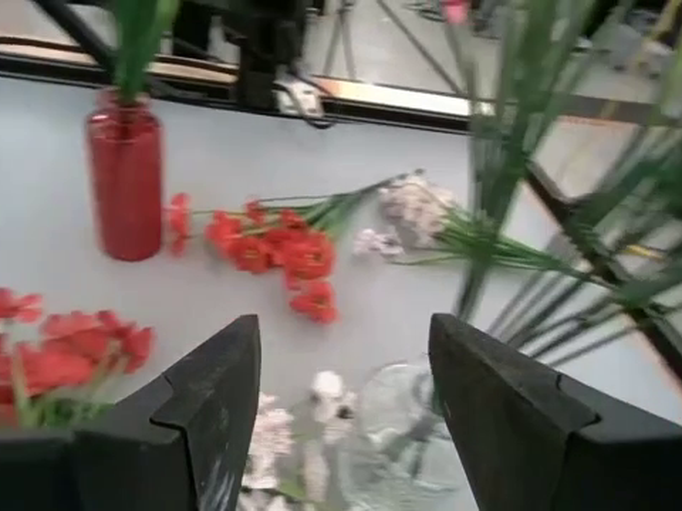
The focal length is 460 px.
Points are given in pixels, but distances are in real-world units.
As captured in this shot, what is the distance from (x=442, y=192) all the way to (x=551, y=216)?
17.6cm

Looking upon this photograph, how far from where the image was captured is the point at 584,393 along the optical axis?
2.79 inches

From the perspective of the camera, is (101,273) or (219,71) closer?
(101,273)

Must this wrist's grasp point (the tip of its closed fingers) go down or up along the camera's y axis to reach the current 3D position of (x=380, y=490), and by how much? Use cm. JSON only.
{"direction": "down", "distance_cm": 10.3}

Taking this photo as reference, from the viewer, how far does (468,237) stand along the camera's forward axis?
486 millimetres

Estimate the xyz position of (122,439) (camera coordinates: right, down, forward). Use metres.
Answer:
(-0.020, 0.017, 0.040)

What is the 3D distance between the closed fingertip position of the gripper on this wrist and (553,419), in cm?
5.3

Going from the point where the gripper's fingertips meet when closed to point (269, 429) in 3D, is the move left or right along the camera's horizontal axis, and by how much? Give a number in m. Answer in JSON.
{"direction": "left", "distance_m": 0.044}

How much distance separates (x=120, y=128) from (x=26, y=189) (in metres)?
0.166

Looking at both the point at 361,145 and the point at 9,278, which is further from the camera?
the point at 361,145

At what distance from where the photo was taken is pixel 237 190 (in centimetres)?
46.5

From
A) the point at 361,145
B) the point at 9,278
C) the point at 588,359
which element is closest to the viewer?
the point at 9,278

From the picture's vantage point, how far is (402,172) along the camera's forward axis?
57.3 centimetres

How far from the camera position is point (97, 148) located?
0.985 feet

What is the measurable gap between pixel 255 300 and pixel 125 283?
0.103 meters

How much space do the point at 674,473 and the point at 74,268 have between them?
38.5 cm

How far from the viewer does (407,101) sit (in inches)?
28.80

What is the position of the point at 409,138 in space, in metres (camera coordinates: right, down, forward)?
(0.093, -0.161, 0.644)

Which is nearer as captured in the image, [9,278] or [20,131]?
[9,278]

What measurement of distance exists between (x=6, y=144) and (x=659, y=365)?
0.664 m

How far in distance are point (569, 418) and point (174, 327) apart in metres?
0.311

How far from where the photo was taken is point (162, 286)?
1.167ft

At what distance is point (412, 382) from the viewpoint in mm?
236

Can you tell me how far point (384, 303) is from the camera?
407 millimetres

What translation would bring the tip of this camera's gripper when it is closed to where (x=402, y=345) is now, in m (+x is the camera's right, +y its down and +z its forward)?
(0.048, 0.054, 0.269)

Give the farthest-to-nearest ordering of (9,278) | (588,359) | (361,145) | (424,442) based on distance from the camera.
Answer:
1. (361,145)
2. (588,359)
3. (9,278)
4. (424,442)

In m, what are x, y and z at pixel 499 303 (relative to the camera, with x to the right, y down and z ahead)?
(0.149, 0.045, 0.451)
